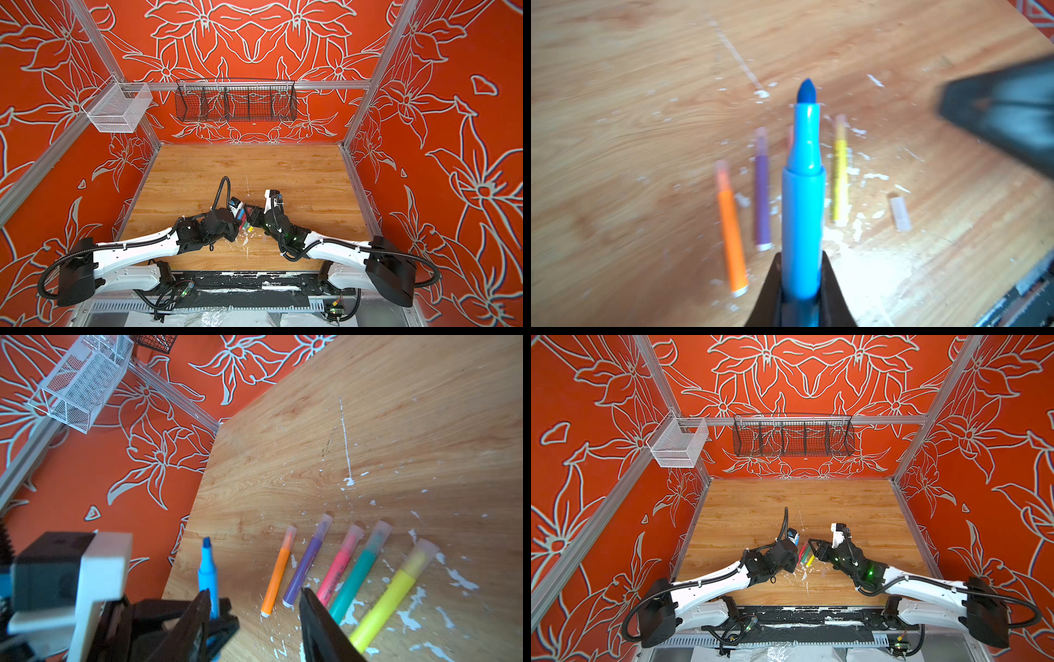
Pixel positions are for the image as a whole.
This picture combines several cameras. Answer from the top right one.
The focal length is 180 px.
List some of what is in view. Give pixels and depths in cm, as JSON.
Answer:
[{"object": "uncapped blue pen", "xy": [802, 197], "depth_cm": 5.5}, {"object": "loose cap", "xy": [901, 213], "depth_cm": 22.7}]

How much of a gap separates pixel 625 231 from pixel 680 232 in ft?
0.188

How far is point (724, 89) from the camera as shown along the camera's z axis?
0.851 ft

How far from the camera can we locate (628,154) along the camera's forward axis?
0.222 meters

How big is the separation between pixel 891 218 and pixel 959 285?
9.7 centimetres

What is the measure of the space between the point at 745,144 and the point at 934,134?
0.877 ft

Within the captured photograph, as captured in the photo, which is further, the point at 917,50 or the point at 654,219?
the point at 917,50

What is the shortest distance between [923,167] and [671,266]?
0.321 meters

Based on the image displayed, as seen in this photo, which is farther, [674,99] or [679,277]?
[674,99]

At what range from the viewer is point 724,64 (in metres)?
0.272

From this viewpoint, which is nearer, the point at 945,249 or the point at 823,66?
the point at 945,249

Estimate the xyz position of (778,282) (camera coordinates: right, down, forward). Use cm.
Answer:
(-0.8, 4.9, 7.7)

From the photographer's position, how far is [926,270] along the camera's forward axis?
0.690 ft

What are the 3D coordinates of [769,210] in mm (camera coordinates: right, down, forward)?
(-32, 57, 210)

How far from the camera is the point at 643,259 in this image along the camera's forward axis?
0.191 metres

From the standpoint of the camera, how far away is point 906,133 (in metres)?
0.263

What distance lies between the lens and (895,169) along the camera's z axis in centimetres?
24.5

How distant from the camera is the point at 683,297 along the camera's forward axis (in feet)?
0.603
